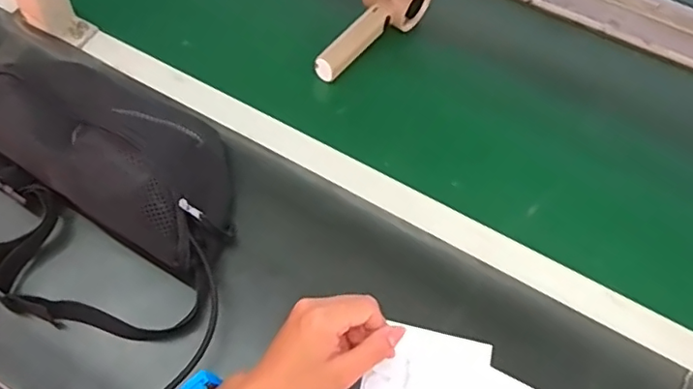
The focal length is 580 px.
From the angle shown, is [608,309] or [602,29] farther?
[602,29]

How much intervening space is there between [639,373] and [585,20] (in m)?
0.392

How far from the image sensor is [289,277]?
0.525 m

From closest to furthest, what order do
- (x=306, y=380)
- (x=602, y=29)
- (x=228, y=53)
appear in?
(x=306, y=380) → (x=228, y=53) → (x=602, y=29)

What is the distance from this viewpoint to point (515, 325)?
50.6cm

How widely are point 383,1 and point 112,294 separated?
1.338 ft

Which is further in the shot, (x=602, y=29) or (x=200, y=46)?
(x=602, y=29)

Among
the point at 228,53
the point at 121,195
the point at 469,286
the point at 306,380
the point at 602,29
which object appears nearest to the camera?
the point at 306,380

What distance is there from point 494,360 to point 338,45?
13.32 inches

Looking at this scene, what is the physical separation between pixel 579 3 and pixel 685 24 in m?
0.113

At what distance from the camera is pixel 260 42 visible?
24.14 inches

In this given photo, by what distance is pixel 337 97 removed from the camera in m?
0.621

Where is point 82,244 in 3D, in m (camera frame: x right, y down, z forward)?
(-0.244, 0.046, 0.515)

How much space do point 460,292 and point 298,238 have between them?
0.147 metres

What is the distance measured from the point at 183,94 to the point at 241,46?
82 millimetres

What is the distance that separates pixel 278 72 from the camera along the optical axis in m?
0.615

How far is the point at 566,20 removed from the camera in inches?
27.84

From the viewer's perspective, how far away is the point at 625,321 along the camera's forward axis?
20.68 inches

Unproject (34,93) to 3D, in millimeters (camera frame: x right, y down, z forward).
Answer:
(-281, -91, 496)

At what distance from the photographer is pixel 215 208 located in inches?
19.98

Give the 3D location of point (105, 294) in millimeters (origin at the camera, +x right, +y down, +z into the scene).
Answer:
(-223, 93, 516)

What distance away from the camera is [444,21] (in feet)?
2.226

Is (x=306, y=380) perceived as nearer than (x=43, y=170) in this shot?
Yes
